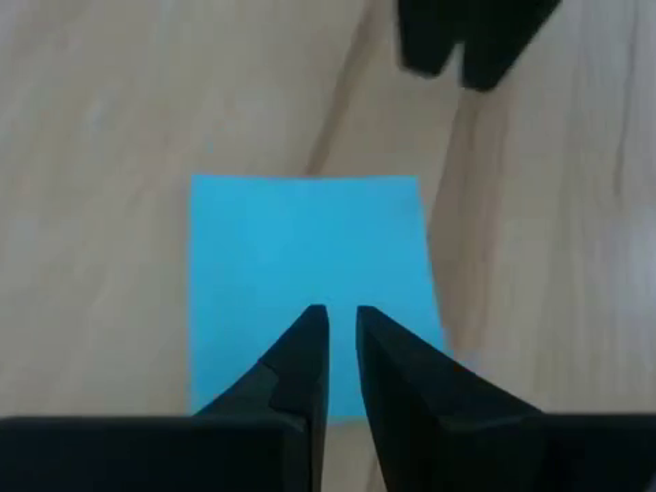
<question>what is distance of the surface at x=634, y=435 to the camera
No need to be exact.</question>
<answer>~4 cm</answer>
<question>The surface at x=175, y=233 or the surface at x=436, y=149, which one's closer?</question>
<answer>the surface at x=175, y=233</answer>
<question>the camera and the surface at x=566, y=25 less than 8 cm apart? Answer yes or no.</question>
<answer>no</answer>
